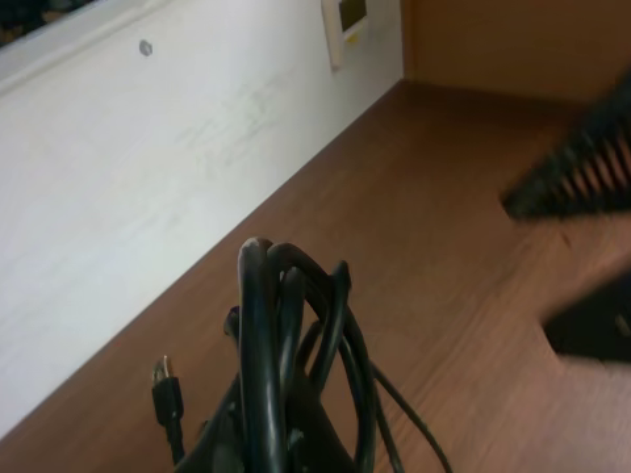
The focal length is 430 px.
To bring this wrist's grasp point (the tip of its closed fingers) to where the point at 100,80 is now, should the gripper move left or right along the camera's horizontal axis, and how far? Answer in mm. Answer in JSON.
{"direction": "left", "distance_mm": 249}

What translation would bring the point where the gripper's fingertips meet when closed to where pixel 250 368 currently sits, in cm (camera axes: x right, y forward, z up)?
(-0.2, -2.2, 1.1)

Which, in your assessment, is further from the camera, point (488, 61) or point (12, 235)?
point (488, 61)

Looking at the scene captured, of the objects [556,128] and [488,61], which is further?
[488,61]

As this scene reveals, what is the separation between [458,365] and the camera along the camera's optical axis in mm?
510

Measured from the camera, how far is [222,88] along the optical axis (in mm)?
631

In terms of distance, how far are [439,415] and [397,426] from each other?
47 millimetres

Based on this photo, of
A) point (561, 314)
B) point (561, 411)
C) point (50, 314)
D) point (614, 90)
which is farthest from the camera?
point (50, 314)

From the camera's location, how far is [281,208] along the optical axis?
2.524 feet

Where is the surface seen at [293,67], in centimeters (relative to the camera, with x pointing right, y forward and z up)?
(-3.8, 73.0, 28.9)

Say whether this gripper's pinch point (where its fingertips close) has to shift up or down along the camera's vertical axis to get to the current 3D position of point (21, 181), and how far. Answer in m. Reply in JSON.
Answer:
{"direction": "up", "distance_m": 0.097}

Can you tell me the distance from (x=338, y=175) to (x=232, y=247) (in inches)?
9.52

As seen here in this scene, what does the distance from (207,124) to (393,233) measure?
0.330m

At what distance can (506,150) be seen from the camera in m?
0.762

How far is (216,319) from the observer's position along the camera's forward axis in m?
0.618

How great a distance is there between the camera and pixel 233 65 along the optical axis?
631 mm

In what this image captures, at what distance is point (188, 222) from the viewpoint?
66.9 centimetres

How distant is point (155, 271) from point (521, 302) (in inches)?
20.31

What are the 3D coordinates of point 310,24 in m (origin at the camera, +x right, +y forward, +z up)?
(-0.009, 0.725, 0.361)

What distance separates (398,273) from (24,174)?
19.41 inches

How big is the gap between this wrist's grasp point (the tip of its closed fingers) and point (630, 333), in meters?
0.090

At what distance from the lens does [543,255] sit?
0.595 meters

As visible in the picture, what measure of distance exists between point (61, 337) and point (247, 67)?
0.481 m

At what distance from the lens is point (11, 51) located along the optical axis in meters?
0.439

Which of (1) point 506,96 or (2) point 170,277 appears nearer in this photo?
(2) point 170,277

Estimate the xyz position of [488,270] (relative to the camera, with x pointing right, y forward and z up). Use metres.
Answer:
(0.232, 0.596, -0.045)

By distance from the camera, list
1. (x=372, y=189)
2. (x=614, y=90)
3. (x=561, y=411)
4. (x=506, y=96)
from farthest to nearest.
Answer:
(x=506, y=96) → (x=372, y=189) → (x=561, y=411) → (x=614, y=90)
